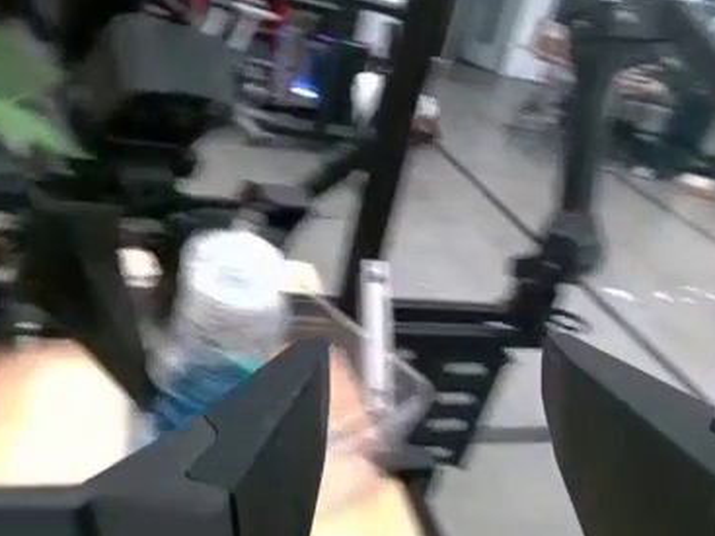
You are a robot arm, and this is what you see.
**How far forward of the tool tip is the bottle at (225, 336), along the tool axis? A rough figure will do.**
It's 9 centimeters.

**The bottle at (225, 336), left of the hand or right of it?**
For the bottle at (225, 336), it's left.

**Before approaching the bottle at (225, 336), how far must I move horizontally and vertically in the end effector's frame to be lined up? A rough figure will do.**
Shift 6 centimeters left and 4 centimeters down.

